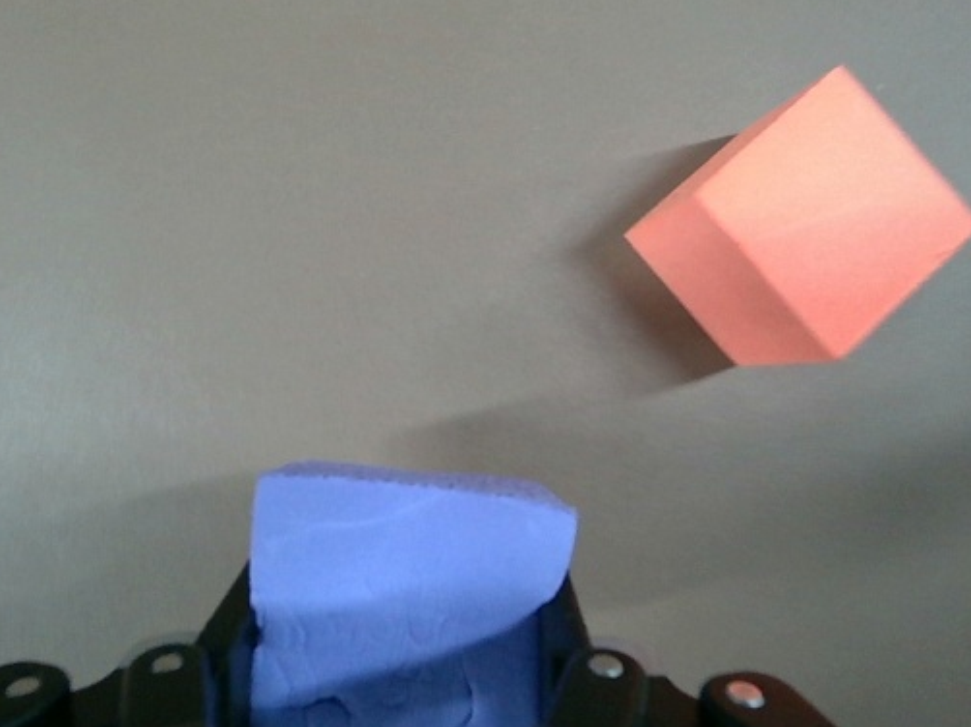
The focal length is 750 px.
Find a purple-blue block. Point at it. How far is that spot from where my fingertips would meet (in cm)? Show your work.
Where the fingertips would meet: pixel (405, 620), depth ≈ 16.4 cm
Purple-blue block: pixel (397, 581), depth ≈ 12.8 cm
Ahead = object depth - fingertip depth = 12.8 - 16.4 = -3.6 cm
Right of the fingertips ≈ 0.1 cm
Down from the fingertips ≈ -2.0 cm
Distance = √(ahead² + right² + down²) = √((-3.6)² + 0.1² + (-2.0)²) = 4.1 cm
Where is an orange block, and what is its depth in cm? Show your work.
Pixel: (815, 223)
Opposite edges: (702, 323), (910, 141)
Apparent size = √((910 - 702)² + (323 - 141)²) = 276 px
Actual size ≈ 7.9 cm
Depth = focal length × actual size / apparent size = 750 × 7.9 / 276 = 21.5 cm
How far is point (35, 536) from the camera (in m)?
0.236
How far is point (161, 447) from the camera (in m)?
0.241
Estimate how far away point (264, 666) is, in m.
0.127
